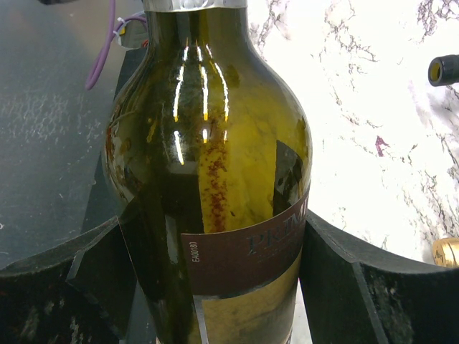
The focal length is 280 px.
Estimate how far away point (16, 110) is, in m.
0.467
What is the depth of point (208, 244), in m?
0.079
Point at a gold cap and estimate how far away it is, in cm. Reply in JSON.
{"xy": [445, 249], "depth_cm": 22.9}
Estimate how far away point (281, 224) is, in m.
0.087
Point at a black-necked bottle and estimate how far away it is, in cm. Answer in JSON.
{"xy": [208, 153], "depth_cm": 7.2}
